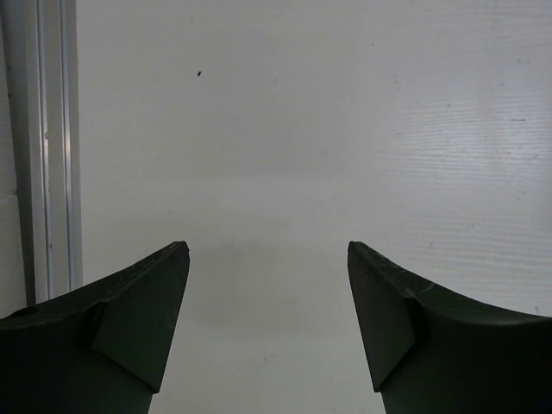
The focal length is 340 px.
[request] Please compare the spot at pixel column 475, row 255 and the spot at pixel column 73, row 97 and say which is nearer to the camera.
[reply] spot at pixel column 475, row 255
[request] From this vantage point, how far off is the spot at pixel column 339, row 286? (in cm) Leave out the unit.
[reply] 29.2
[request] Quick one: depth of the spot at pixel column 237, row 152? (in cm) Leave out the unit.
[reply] 30.5
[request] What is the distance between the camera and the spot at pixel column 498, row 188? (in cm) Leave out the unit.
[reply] 26.1
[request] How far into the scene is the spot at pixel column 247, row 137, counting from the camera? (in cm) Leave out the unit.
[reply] 30.2
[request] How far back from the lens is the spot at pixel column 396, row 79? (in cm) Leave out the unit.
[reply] 27.3
